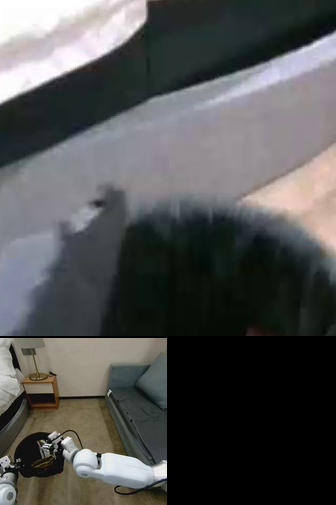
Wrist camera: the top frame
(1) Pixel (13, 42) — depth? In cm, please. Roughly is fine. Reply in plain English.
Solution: The distance from the camera to pixel (13, 42) is 63 cm.
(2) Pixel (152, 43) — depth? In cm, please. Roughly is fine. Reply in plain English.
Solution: The distance from the camera to pixel (152, 43) is 80 cm.
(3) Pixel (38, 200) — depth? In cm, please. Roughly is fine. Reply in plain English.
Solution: The distance from the camera to pixel (38, 200) is 80 cm.
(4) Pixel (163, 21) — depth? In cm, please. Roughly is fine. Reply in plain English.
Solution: The distance from the camera to pixel (163, 21) is 79 cm.
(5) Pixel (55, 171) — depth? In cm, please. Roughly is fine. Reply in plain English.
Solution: The distance from the camera to pixel (55, 171) is 79 cm.
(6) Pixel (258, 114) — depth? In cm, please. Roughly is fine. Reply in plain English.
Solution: The distance from the camera to pixel (258, 114) is 91 cm.
